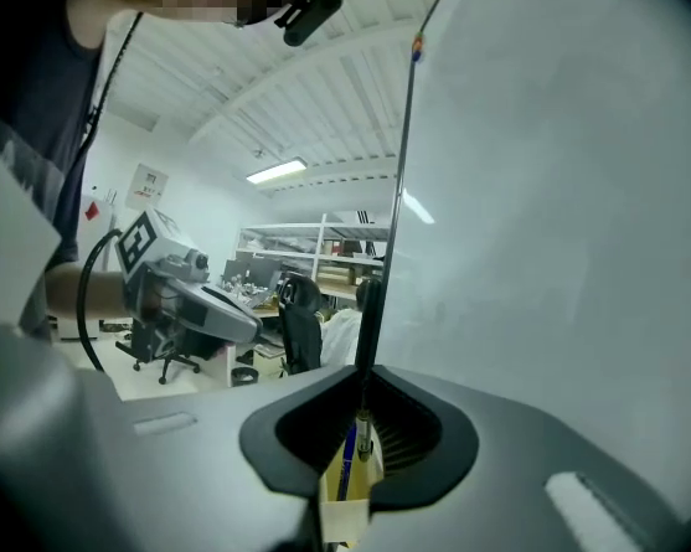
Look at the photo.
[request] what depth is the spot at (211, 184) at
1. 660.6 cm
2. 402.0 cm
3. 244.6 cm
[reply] 3. 244.6 cm
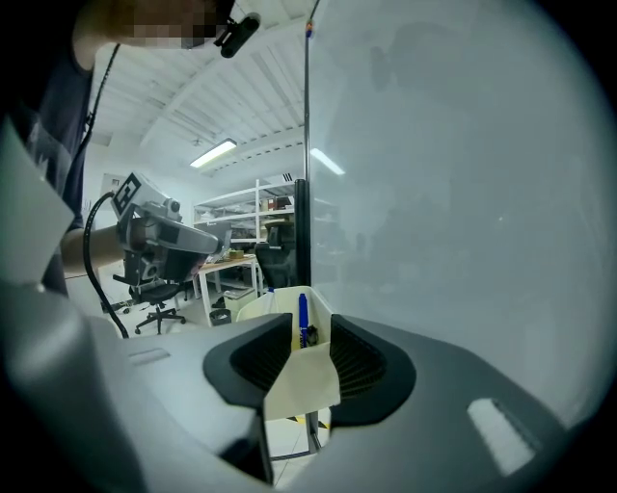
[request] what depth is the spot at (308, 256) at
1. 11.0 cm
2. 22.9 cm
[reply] 2. 22.9 cm
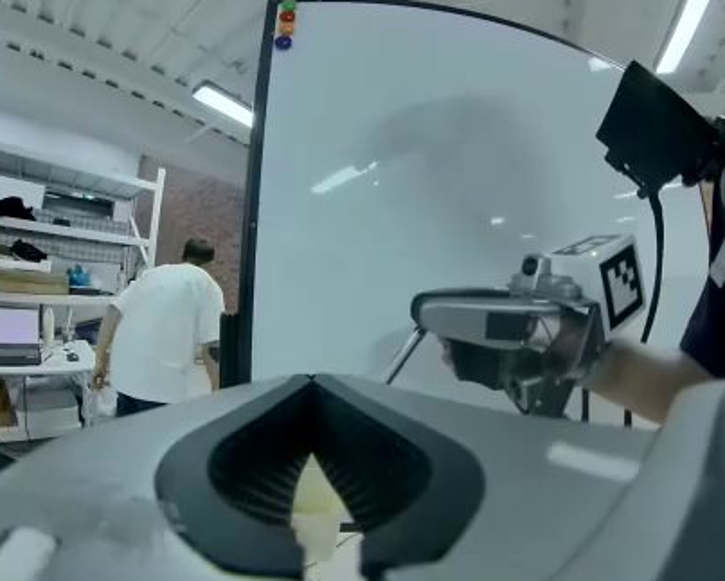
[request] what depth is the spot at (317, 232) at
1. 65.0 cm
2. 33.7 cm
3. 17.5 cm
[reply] 2. 33.7 cm
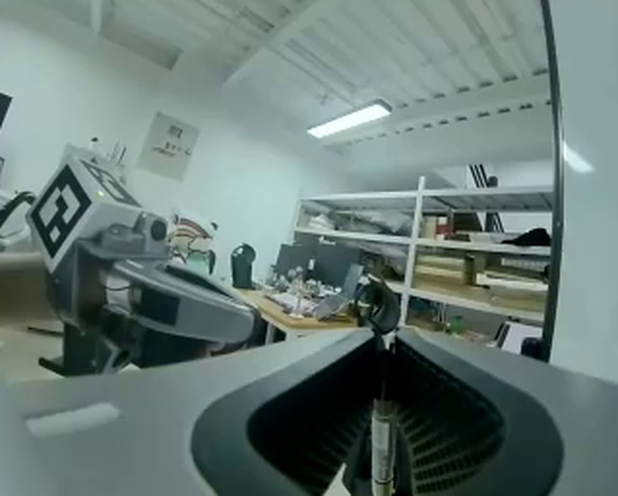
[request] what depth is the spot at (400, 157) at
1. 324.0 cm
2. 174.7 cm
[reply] 1. 324.0 cm
